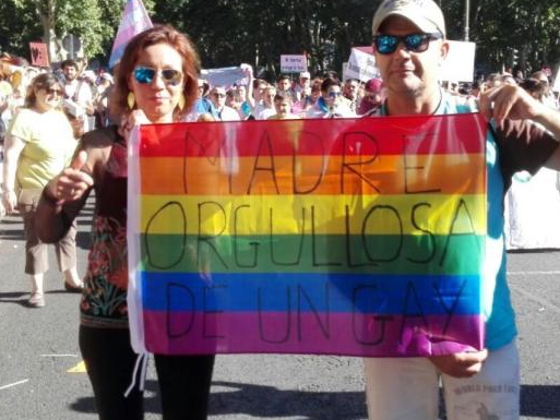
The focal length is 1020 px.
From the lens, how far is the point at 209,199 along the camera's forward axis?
3067 mm

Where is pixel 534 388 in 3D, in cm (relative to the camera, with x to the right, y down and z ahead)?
(141, 99, 562)

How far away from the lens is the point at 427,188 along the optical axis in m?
2.83

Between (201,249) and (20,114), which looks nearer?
(201,249)

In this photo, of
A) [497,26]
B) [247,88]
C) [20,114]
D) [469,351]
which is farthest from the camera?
[497,26]

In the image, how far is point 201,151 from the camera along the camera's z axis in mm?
3078

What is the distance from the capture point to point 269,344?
9.92 feet

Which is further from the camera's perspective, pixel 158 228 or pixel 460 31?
pixel 460 31

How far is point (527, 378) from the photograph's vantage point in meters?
5.82

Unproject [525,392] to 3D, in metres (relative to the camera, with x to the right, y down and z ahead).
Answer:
(1.36, 1.01, 5.59)

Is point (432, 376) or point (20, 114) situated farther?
point (20, 114)

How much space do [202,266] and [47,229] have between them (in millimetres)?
514

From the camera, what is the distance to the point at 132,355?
10.3 ft

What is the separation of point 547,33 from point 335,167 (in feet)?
147

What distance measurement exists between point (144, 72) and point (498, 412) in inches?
57.8

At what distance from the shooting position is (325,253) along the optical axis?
117 inches

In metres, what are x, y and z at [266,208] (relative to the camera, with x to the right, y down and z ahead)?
(-0.04, 0.00, 3.02)

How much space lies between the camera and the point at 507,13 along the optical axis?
145ft

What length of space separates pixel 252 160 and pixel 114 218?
0.48 meters

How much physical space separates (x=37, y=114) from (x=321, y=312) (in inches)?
227

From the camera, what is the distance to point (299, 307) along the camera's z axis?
2999mm

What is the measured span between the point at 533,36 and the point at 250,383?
40929 mm

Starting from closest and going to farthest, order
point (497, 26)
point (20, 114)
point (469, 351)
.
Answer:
point (469, 351), point (20, 114), point (497, 26)
